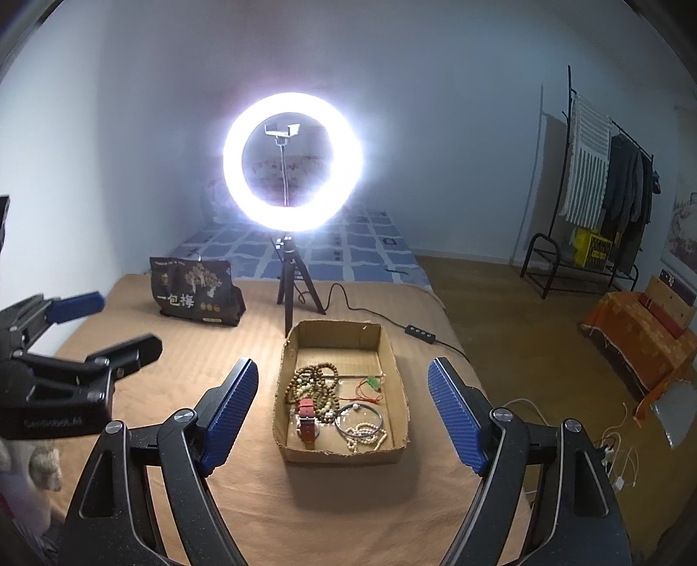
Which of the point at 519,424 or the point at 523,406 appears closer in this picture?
the point at 519,424

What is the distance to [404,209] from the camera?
1738 millimetres

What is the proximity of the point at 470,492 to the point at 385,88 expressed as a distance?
6.171ft

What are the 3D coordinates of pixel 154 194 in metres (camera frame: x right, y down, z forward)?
(-0.710, -0.358, 0.782)

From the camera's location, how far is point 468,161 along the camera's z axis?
60.67 inches

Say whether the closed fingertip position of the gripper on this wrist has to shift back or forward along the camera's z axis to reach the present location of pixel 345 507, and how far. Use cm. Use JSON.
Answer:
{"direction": "forward", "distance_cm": 12.4}

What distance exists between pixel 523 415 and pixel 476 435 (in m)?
0.939

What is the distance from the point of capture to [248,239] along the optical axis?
1.058 meters

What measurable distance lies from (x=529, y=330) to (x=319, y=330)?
3.959ft

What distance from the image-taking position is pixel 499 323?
1200 mm

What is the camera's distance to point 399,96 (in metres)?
1.351

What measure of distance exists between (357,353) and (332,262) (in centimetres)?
47.5

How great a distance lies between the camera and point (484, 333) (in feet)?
3.693

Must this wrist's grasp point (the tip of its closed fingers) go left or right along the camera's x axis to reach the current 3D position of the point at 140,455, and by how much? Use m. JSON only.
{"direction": "left", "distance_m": 0.068}

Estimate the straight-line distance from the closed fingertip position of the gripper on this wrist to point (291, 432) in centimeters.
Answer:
28.4

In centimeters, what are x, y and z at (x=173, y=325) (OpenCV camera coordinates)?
(-39.6, 8.3, 53.1)

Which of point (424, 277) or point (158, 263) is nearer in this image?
point (158, 263)

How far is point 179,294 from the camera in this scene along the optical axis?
21.05 inches

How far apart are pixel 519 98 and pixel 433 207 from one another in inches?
45.50

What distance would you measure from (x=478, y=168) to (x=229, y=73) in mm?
1730

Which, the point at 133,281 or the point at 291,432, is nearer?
the point at 291,432

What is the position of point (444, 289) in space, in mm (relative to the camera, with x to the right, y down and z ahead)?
(594, 0, 1488)

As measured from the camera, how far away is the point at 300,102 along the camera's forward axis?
0.368 metres

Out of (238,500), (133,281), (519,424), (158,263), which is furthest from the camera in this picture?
(133,281)

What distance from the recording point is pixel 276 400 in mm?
331

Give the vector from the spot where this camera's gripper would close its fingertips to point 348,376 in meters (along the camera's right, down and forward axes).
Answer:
(0.008, 0.114, 0.318)

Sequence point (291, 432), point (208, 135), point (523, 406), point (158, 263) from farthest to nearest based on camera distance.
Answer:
point (208, 135) → point (523, 406) → point (158, 263) → point (291, 432)
